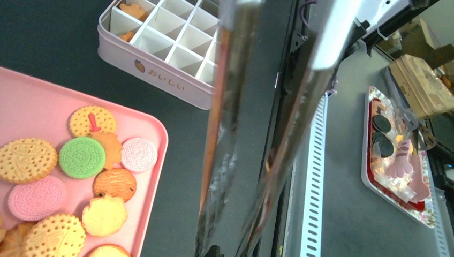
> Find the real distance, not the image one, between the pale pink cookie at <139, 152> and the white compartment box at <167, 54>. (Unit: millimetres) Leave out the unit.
140
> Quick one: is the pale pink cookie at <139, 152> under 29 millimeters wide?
No.
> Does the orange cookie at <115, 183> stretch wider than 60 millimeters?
No.
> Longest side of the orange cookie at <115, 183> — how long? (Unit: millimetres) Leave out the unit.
43
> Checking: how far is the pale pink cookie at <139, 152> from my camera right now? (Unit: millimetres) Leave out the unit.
280
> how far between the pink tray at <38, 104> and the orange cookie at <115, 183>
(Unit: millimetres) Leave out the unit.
123
